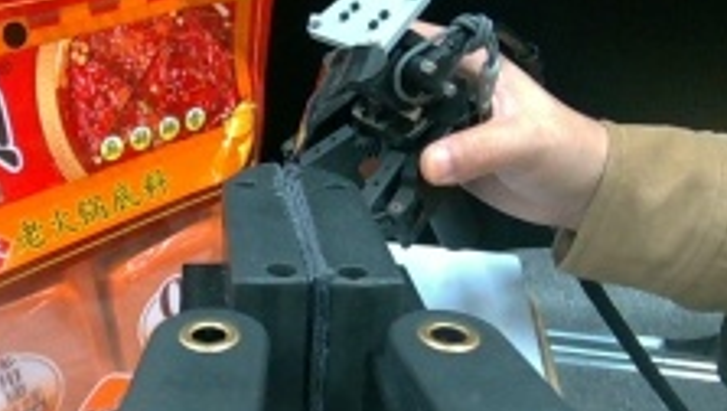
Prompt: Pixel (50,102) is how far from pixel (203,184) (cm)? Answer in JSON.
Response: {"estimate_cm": 6.9}

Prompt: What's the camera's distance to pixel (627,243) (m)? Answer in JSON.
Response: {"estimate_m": 0.404}

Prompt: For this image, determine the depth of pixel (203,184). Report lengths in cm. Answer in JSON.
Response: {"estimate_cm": 26.4}

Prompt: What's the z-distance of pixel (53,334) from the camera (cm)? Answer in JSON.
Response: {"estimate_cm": 22.8}

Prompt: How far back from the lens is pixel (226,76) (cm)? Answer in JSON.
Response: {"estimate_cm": 26.1}

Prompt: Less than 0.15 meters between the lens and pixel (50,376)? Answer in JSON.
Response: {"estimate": false}

